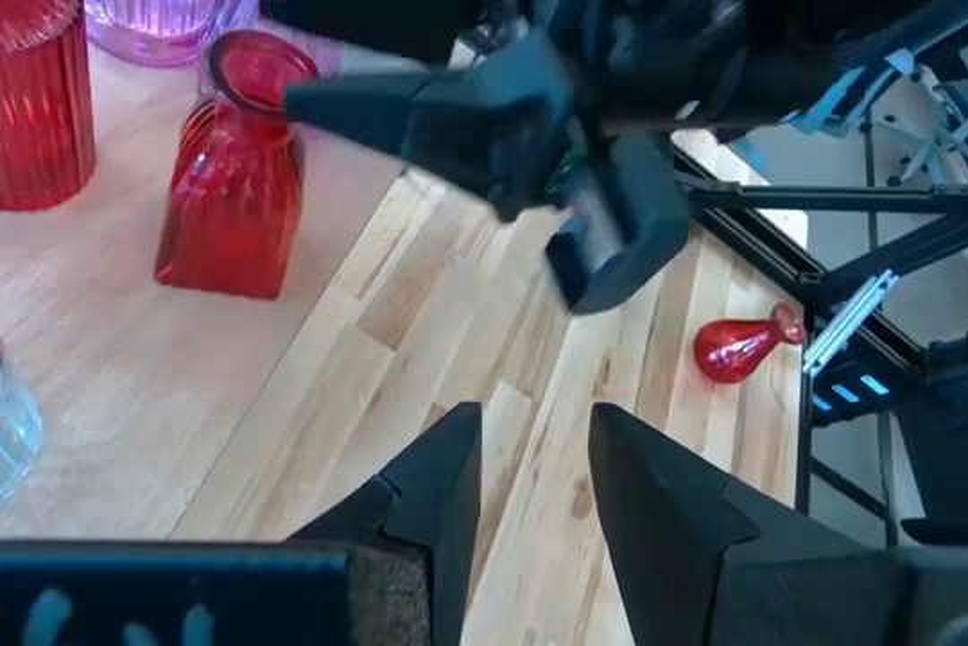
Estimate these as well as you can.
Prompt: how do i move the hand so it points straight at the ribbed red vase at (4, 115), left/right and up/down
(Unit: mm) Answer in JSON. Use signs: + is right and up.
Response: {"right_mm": -175, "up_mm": 56}

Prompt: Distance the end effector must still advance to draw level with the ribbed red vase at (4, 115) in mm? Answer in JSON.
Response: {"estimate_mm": 109}

